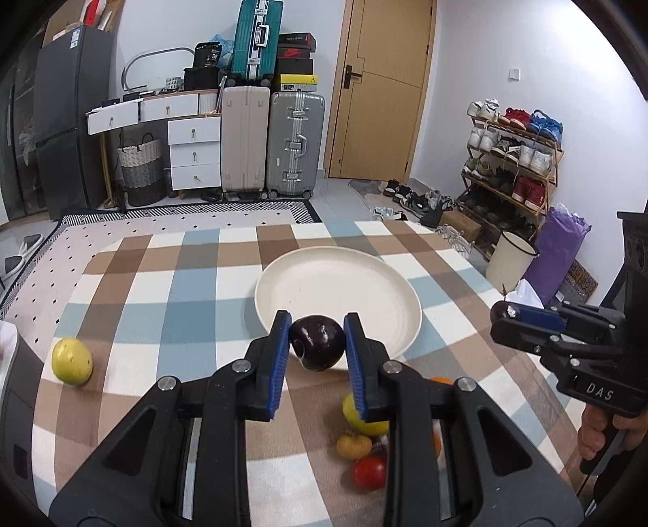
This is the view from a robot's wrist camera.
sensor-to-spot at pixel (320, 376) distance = 0.27 meters.
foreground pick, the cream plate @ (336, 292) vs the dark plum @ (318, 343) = The dark plum.
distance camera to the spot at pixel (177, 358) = 0.26 meters.
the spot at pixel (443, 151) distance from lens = 2.29 meters.
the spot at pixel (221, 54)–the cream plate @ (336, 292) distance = 1.93 meters.
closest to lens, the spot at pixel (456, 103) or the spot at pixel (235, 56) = The spot at pixel (235, 56).
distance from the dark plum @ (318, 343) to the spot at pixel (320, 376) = 0.19 meters.
